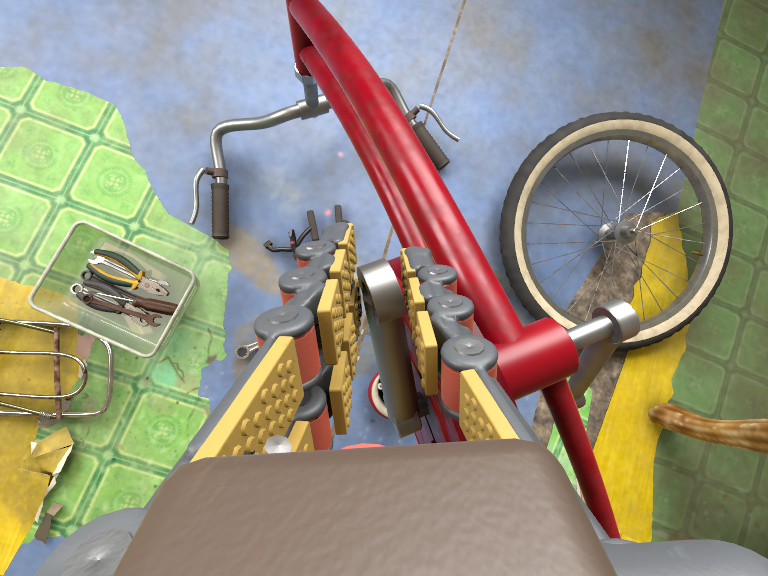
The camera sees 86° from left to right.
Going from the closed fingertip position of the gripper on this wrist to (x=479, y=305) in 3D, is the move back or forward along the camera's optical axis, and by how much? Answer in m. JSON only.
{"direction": "forward", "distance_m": 0.118}

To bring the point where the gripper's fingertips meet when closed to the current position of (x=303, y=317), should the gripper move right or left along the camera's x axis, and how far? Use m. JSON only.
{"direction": "left", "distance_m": 0.018}

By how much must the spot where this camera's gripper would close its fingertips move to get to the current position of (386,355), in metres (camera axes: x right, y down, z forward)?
(0.003, 0.033, 0.030)

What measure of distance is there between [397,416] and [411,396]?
24mm

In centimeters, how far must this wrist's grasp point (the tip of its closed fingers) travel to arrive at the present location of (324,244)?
3.2

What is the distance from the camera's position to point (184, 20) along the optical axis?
2.782 feet

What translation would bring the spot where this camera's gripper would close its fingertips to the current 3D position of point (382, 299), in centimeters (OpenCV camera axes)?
(0.1, 0.5, -0.8)

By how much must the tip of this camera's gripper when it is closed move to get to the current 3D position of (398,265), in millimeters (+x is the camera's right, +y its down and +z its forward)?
(10, -13, 74)

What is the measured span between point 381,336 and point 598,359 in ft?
0.737

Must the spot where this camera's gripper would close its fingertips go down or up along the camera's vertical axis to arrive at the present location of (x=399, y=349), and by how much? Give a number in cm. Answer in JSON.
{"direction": "down", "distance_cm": 3.0}

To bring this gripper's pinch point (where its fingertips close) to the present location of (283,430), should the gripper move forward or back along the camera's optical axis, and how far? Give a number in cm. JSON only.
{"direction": "back", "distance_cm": 7.8}

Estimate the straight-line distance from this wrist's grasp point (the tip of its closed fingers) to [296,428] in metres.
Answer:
0.076

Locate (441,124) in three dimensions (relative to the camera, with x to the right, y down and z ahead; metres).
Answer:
(0.118, -0.335, 0.846)

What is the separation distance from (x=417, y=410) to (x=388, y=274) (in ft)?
0.429

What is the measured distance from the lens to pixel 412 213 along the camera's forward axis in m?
0.330

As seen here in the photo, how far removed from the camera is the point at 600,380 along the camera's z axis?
900mm

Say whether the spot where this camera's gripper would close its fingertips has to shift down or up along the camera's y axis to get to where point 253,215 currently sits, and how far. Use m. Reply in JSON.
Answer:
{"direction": "up", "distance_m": 0.145}

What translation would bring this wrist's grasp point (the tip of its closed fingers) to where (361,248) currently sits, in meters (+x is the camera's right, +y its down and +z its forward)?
(-0.045, -0.081, 0.684)

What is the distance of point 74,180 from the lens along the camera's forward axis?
78.7cm

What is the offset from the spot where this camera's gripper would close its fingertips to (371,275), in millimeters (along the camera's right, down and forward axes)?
(-3, -4, -6)
